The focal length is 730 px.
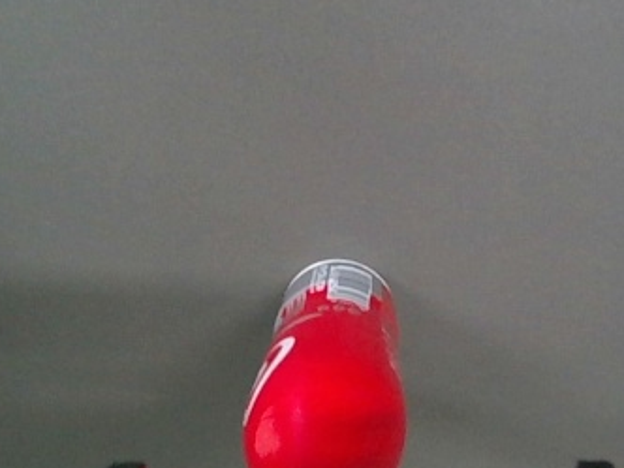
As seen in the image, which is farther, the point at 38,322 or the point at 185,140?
the point at 38,322

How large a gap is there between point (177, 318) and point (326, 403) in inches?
5.96

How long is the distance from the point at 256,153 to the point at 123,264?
78mm

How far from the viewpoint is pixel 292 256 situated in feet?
1.075

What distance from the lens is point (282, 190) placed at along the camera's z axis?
321mm

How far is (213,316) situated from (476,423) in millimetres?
134

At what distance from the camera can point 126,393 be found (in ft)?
1.136

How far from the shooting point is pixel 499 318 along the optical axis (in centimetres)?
32.9

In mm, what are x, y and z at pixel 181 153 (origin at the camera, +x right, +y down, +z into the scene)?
(-55, -35, 320)

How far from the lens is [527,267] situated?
323mm

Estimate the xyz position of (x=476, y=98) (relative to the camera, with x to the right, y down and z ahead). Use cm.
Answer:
(7.1, -5.9, 30.7)

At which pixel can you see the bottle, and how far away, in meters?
(324, 467), 0.187 meters

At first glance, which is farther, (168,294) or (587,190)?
(168,294)

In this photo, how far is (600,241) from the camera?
0.318 m

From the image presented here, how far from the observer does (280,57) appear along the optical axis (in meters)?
0.308

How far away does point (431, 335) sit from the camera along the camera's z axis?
0.333 metres

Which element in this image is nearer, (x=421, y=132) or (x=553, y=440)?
(x=421, y=132)

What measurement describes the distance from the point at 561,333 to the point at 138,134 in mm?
210
